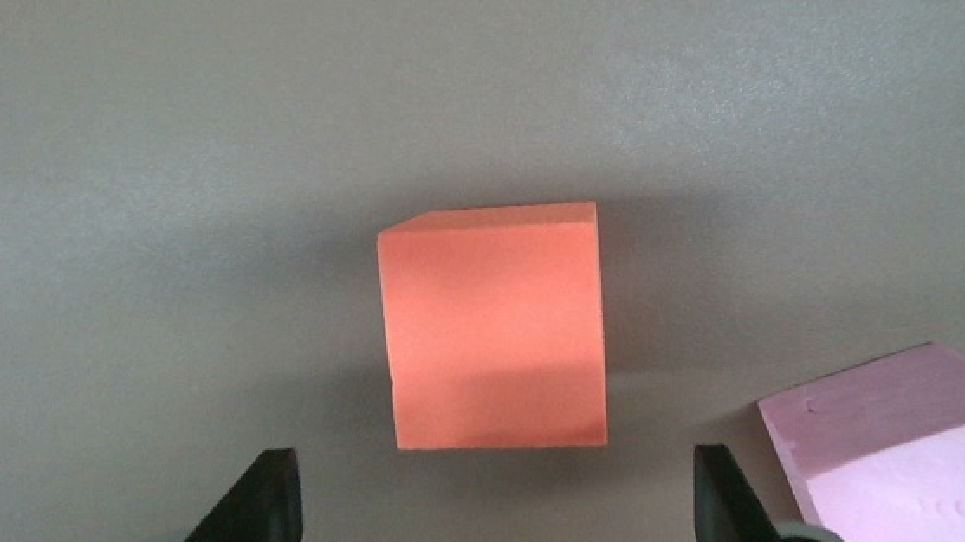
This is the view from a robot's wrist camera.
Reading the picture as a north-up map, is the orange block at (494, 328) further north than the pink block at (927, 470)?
yes
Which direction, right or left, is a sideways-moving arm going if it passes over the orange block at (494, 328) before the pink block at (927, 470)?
right
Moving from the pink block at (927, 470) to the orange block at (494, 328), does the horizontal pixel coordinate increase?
no
